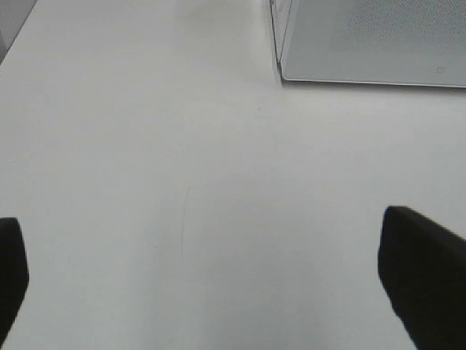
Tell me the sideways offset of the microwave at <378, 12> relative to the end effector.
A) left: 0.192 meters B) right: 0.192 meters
B) right: 0.192 meters
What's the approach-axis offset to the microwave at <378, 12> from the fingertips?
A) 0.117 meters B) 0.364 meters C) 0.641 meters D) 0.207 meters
B) 0.364 meters
